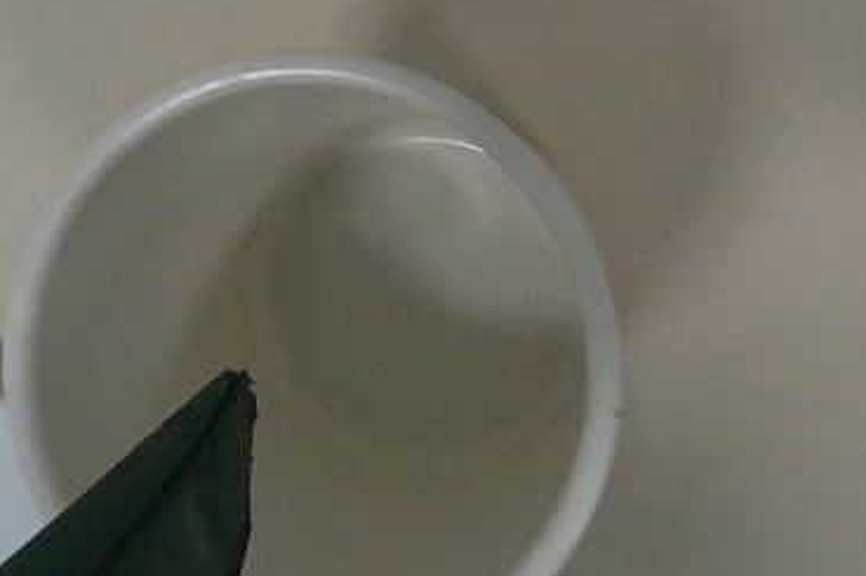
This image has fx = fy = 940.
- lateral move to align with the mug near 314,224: left: 59mm
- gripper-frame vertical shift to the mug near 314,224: down: 57mm
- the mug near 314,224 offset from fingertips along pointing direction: 114mm
